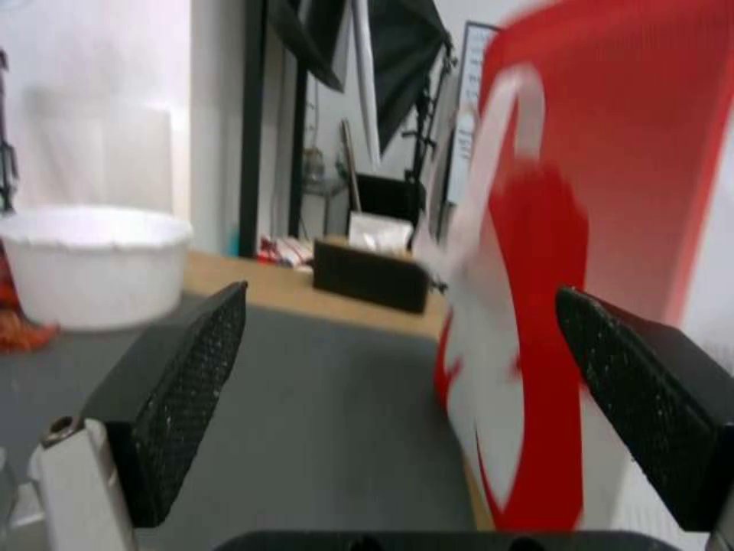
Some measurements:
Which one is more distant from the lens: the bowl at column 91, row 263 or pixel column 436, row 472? Looks like the bowl at column 91, row 263.
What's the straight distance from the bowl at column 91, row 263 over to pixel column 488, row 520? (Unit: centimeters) Looks like 47.8 cm.
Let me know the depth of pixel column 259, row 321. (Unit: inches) The camera is 22.5 in from pixel column 259, row 321.
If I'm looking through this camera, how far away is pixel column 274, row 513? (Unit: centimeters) That's 28.1 cm.
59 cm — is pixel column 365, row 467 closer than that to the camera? Yes.
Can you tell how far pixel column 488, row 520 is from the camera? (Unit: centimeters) Its depth is about 29.4 cm.
